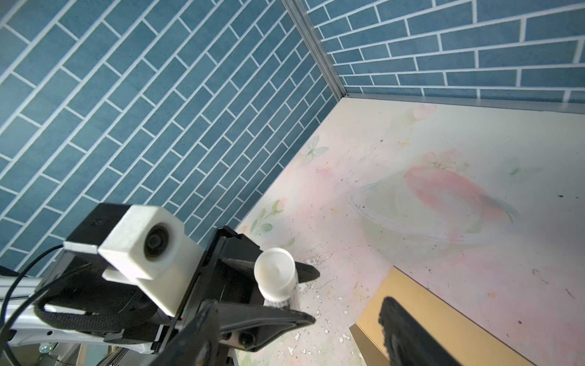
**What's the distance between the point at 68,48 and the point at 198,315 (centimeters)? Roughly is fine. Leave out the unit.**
65

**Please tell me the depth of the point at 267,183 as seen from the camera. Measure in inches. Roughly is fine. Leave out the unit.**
31

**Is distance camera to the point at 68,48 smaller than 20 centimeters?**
No.

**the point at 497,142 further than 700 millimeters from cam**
No.

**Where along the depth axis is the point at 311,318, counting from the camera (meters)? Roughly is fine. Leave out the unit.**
0.14

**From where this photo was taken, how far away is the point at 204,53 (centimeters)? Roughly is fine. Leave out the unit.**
55

